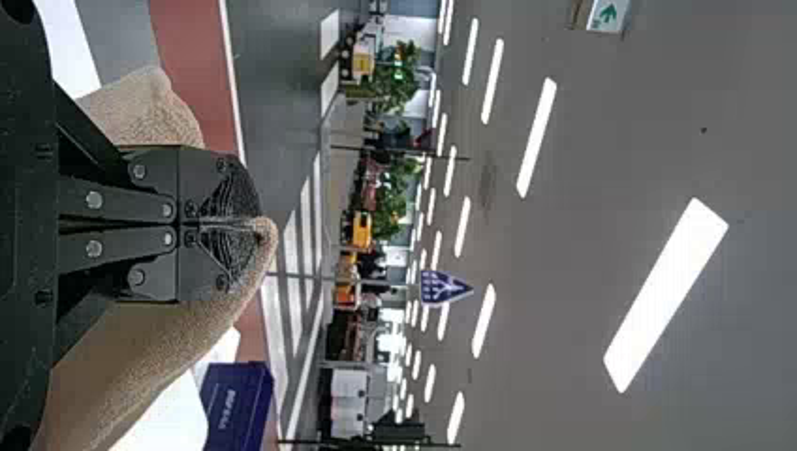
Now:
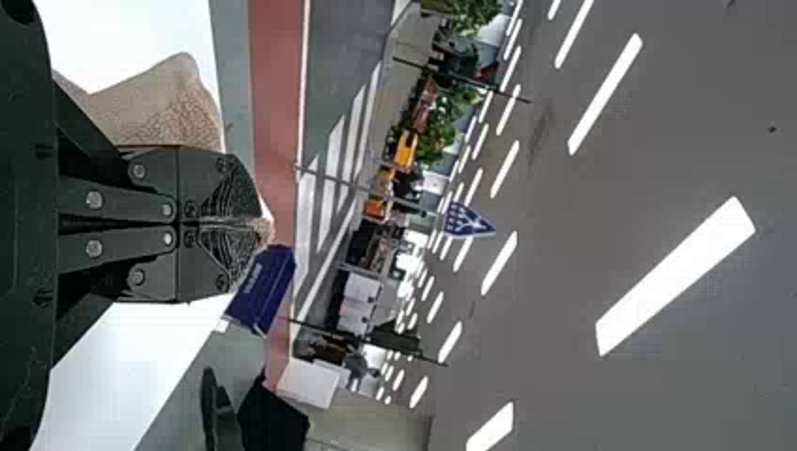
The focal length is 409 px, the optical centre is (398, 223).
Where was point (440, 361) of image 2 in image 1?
[451, 443]
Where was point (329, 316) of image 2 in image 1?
[321, 424]
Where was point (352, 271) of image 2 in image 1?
[335, 367]
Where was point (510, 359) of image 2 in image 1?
[525, 421]
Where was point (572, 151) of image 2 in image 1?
[522, 194]
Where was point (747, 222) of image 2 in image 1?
[717, 220]
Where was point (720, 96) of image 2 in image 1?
[645, 113]
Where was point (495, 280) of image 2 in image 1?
[484, 339]
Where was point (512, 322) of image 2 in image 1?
[514, 379]
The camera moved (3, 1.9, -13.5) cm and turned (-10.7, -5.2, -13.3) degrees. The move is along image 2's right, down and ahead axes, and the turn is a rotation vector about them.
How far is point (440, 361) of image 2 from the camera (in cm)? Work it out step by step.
Same point in image 1: (451, 443)
Lens distortion: small
Corrected for the turn = (451, 443) rotated by (10.7, 5.2, 13.3) degrees = (443, 364)
Shift in x = 443 - 440 = 3 px, too small to triangulate
Estimated depth ≈ 758.5 cm
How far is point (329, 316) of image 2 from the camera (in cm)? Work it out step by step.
Same point in image 1: (321, 424)
Lens distortion: small
Corrected for the turn = (321, 424) rotated by (10.7, 5.2, 13.3) degrees = (330, 318)
Shift in y = 318 - 316 = 2 px, too small to triangulate
Estimated depth ≈ 937.2 cm
